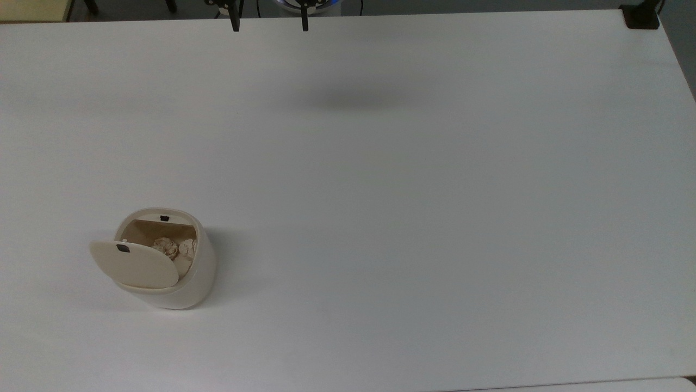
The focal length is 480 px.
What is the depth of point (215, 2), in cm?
61.6
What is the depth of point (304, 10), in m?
0.623
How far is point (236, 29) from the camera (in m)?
0.647
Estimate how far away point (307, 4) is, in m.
0.615
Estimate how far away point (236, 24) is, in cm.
64.8
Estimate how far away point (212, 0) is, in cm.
60.6
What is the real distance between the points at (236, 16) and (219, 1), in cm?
3.7
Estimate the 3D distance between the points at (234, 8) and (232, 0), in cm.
3.2
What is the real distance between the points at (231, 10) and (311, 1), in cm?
10.3
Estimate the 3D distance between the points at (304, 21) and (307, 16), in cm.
0.8
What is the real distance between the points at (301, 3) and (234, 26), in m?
0.099
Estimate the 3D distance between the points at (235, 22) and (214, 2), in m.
0.040
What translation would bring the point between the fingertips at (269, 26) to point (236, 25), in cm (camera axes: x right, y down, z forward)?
-4.3, 0.2, -1.1
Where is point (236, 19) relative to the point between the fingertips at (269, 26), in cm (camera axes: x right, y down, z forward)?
-4.3, -0.7, -1.0
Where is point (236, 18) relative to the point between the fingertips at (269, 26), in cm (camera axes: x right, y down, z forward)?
-4.3, -0.8, -1.0
